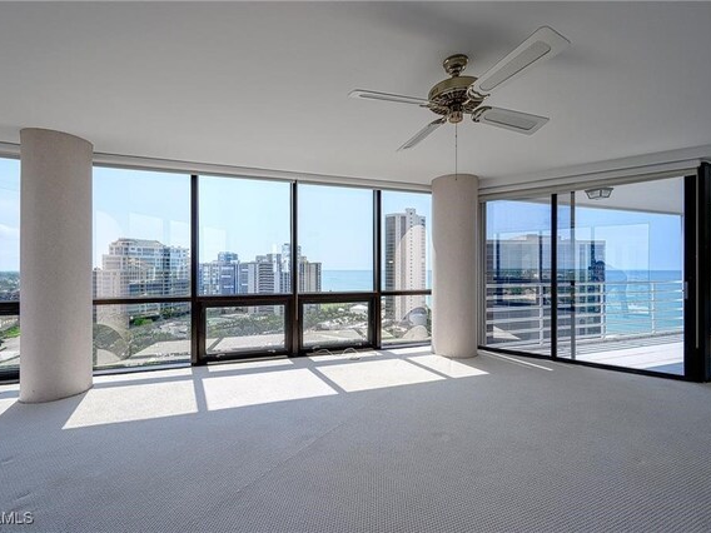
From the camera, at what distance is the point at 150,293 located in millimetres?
4523

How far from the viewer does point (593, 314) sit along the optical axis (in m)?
4.82

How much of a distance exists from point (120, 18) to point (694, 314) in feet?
18.0

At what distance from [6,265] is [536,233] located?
614cm

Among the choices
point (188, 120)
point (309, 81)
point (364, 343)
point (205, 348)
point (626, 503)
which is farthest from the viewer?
point (364, 343)

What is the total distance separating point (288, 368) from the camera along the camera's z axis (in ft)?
15.2

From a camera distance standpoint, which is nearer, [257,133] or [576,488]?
[576,488]

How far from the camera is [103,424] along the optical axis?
2925 millimetres

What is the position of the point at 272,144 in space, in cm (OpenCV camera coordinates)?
(-82, -120, 381)

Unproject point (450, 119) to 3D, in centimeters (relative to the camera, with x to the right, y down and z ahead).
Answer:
(60, -94, 250)

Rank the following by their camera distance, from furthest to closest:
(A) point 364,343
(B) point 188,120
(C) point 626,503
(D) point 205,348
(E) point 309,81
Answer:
(A) point 364,343 > (D) point 205,348 > (B) point 188,120 > (E) point 309,81 > (C) point 626,503

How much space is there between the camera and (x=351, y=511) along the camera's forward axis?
1.95 m

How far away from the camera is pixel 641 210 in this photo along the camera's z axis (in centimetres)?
455

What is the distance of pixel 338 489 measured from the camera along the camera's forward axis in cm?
212

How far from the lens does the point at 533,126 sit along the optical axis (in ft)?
8.32

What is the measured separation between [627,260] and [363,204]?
3.34m

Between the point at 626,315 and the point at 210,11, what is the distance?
511 centimetres

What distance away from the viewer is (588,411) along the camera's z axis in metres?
3.28

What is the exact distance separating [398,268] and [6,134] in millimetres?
4653

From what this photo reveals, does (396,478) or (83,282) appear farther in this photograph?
(83,282)

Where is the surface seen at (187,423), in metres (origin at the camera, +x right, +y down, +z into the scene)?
(-1.31, 1.22, 2.99)

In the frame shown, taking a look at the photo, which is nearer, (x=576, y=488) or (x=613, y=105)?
(x=576, y=488)

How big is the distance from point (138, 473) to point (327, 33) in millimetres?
2686
